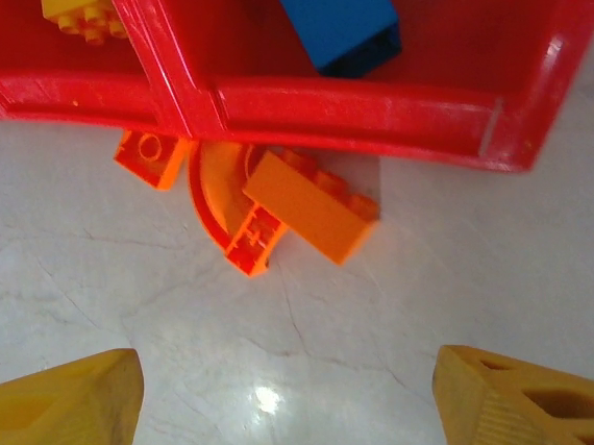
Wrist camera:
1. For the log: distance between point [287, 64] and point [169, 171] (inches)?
Looks like 2.9 in.
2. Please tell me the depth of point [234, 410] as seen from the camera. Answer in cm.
20.1 cm from the camera.
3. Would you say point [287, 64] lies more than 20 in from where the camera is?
nope
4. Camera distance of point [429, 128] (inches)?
I'd say 5.1 in.
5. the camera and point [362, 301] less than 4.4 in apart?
nope
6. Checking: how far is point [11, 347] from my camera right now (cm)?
I'd say 25.0 cm.
